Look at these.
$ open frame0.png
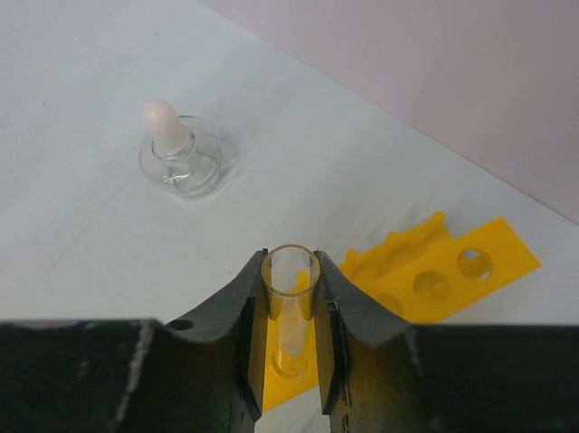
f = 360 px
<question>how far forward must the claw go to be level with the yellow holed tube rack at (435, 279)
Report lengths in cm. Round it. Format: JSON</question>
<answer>{"value_cm": 3}</answer>
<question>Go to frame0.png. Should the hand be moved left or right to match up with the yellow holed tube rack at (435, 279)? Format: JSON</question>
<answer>{"value": "right"}</answer>
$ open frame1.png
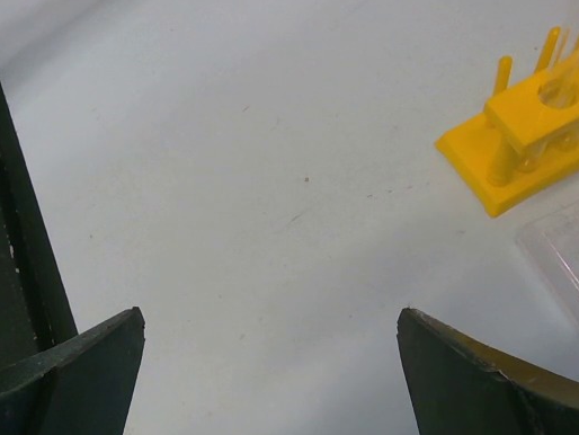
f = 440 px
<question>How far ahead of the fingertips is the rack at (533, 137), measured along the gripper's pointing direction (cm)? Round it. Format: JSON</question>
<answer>{"value_cm": 13}</answer>
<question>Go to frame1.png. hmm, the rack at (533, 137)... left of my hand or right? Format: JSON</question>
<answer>{"value": "right"}</answer>
